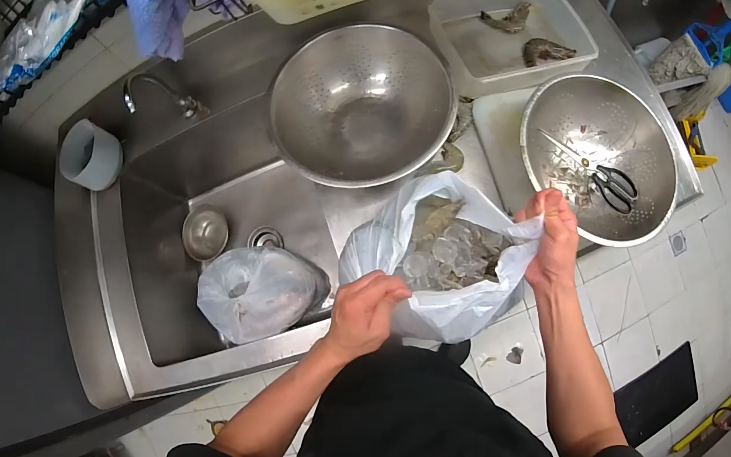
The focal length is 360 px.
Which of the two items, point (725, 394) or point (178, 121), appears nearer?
point (178, 121)

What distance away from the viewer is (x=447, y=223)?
0.523 m

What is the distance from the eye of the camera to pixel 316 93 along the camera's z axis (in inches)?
26.97

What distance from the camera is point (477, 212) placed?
1.596 feet

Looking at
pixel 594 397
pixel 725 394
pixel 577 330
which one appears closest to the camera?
pixel 594 397

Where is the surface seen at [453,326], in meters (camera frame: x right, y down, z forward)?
(0.113, 0.128, 0.447)

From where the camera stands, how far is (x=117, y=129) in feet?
2.602

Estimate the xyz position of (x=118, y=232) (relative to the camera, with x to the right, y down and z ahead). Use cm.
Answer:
(-62.8, 1.2, 74.8)

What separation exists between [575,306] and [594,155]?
41.5cm

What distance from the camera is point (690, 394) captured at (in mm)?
1128

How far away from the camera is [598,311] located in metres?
1.331

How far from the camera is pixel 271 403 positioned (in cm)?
40.0

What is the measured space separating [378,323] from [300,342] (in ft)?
0.945

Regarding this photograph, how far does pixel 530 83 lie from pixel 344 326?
1.964ft

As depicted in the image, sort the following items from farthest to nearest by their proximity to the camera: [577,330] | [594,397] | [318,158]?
[318,158] → [577,330] → [594,397]

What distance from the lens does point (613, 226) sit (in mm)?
549

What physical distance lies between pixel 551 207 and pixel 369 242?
0.266m

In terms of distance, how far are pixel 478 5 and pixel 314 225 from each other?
76.6 centimetres

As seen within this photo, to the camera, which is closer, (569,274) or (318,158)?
(569,274)

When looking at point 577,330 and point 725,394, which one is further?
point 725,394

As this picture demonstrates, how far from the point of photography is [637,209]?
54.1 cm

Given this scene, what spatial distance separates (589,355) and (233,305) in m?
0.830

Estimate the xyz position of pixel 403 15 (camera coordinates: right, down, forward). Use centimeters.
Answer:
(7.5, -49.6, 73.0)
